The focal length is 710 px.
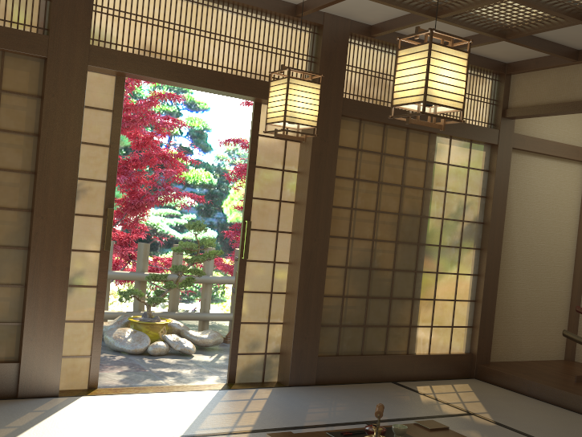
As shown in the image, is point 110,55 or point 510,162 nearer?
point 110,55

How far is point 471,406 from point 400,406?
24.6 inches

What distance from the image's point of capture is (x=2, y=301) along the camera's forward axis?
468cm

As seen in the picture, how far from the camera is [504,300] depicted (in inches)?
274

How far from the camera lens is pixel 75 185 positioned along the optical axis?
4.78 meters

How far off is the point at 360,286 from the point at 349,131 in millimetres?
1323

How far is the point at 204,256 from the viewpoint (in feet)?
24.4

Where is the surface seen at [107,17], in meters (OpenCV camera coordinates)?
(-1.25, -1.37, 4.93)

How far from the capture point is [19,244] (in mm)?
4715

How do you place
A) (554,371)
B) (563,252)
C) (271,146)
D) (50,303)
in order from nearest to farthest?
1. (50,303)
2. (271,146)
3. (554,371)
4. (563,252)

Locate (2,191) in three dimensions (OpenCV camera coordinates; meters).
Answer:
(-1.86, -0.17, 4.65)

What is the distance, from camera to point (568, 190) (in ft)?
24.1

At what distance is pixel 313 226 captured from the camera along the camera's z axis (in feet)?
18.8

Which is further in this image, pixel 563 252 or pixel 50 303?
pixel 563 252

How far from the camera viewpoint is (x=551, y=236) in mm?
7237

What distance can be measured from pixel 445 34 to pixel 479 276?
4.21 metres

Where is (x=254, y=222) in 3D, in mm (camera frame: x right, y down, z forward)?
(-293, 36, 5683)

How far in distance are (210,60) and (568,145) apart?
3.92 m

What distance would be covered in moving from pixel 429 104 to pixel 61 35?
277cm

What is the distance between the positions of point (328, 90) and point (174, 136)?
642cm

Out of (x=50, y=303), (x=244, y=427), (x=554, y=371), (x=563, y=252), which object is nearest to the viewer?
(x=244, y=427)

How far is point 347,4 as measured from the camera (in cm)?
543

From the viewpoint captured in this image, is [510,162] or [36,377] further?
[510,162]
